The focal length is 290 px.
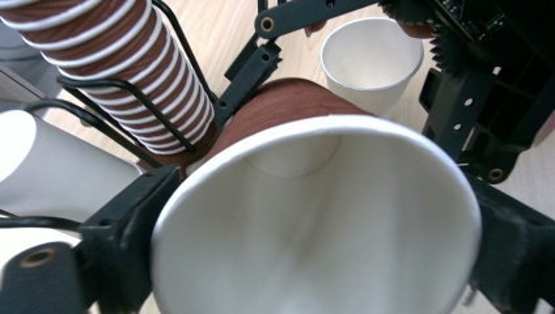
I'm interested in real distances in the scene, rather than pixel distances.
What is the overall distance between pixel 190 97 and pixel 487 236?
0.827 feet

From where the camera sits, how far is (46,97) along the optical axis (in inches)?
54.91

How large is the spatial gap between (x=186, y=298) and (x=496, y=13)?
0.405ft

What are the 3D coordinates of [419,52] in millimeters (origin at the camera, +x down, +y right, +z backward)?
(-74, 100, -199)

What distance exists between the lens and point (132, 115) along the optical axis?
243 mm

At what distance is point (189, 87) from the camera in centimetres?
26.0

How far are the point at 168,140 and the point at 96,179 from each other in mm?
94

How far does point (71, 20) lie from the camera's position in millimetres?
168

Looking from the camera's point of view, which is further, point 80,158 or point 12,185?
point 80,158

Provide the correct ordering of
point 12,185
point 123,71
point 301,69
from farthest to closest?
point 301,69 > point 123,71 > point 12,185

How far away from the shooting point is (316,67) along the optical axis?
1.077 feet

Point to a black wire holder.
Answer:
(131,92)

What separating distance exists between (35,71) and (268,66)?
193.0cm

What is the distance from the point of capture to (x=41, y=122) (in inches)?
6.66

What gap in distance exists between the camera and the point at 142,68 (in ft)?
0.70

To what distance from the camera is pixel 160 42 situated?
219mm

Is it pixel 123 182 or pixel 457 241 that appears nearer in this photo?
pixel 457 241

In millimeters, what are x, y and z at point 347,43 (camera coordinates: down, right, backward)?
(-93, 57, -232)
